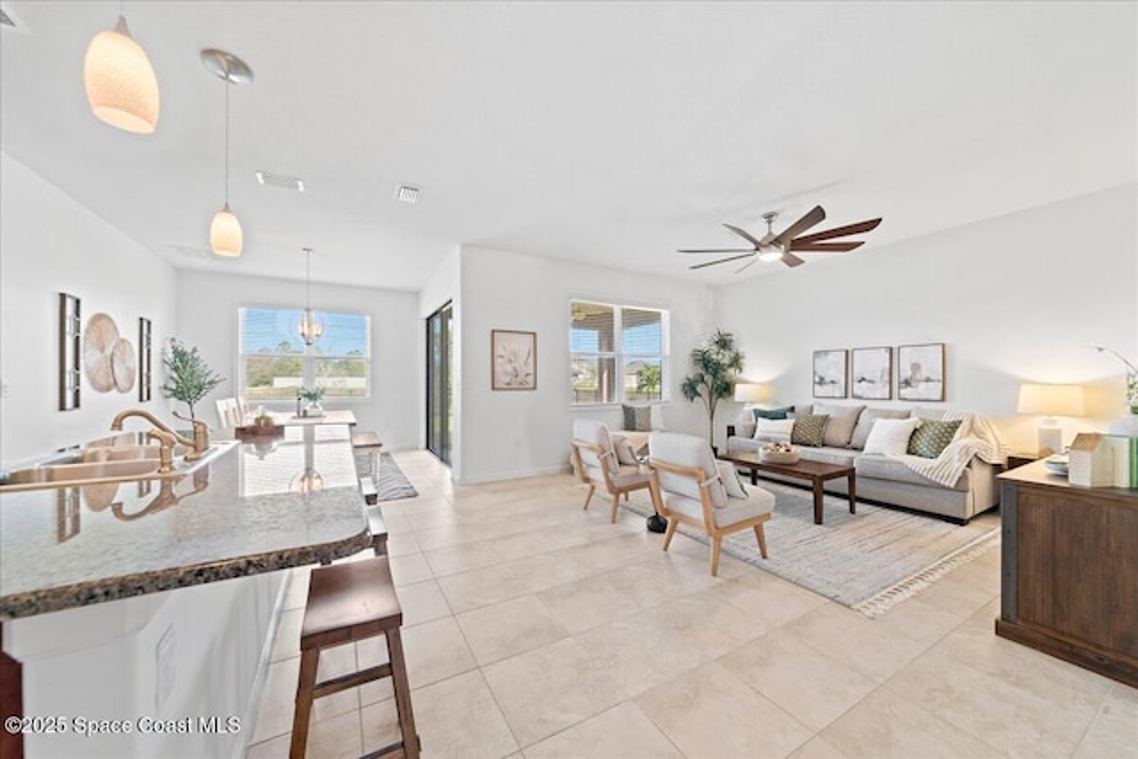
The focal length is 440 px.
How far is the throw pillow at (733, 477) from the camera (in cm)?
301.2
